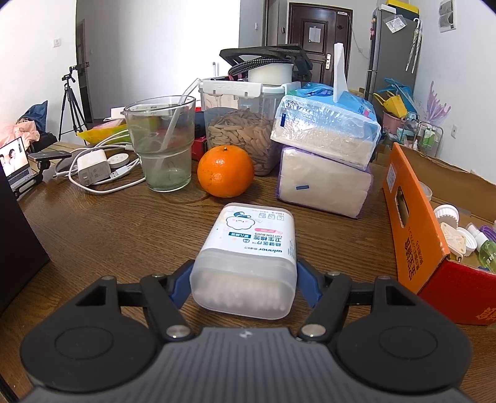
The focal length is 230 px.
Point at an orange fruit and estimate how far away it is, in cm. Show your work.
Pixel: (225, 171)
Edges: (197, 171), (254, 171)
Span in the image = 254 - 197 = 57 px
Real span ≈ 6.2 cm
Distance from the camera = focal length × real span / span in the image = 230 × 6.2 / 57 = 25.0 cm
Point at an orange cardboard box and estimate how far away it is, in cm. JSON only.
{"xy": [412, 236], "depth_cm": 15.9}
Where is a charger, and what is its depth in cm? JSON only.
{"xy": [93, 166], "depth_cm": 26.9}
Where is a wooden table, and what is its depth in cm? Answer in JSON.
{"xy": [108, 236], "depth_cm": 20.5}
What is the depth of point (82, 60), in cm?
257.9
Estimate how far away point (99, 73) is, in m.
2.653
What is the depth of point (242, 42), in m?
2.008
